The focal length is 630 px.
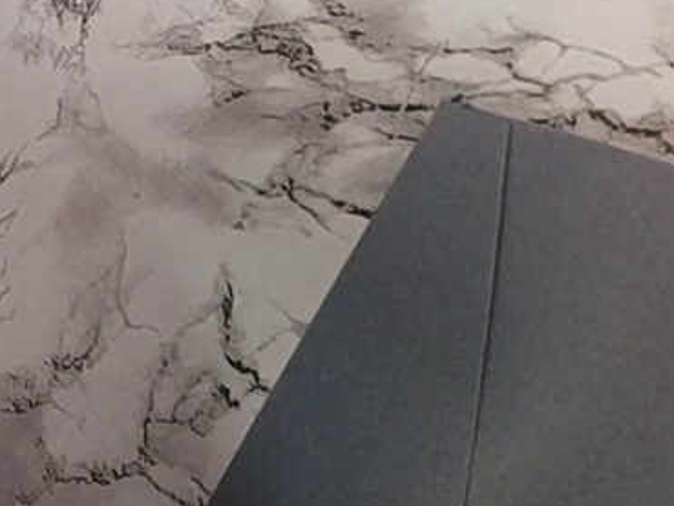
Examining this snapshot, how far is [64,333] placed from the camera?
159 millimetres

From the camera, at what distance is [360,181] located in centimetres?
13.7

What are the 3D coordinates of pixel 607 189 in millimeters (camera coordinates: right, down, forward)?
(50, -13, 110)

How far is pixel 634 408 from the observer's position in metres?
0.090

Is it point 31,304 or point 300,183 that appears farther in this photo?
point 31,304

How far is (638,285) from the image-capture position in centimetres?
9.9

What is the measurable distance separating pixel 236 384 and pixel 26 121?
0.161 metres

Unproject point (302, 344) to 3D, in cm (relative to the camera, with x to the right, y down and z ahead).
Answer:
(-0.7, 1.8, 12.4)

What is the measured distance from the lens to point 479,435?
0.100 metres

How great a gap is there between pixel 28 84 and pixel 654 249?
243 mm

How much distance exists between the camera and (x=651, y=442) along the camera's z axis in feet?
0.285

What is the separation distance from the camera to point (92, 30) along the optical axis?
23.4cm

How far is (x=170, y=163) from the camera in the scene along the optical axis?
0.169 m

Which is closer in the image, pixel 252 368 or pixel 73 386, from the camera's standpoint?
pixel 252 368

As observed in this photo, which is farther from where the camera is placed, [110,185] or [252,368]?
[110,185]

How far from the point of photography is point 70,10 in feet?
0.843

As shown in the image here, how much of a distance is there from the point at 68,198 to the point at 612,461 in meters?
0.168

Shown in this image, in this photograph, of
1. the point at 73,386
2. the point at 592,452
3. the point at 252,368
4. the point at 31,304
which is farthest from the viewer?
the point at 31,304

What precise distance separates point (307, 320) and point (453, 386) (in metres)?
0.035

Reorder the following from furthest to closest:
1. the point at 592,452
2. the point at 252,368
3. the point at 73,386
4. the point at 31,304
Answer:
the point at 31,304, the point at 73,386, the point at 252,368, the point at 592,452

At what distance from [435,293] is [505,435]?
0.030 m

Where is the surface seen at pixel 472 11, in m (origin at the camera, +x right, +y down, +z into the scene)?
(0.033, -0.060, 0.147)

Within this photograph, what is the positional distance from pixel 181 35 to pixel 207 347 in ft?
0.379
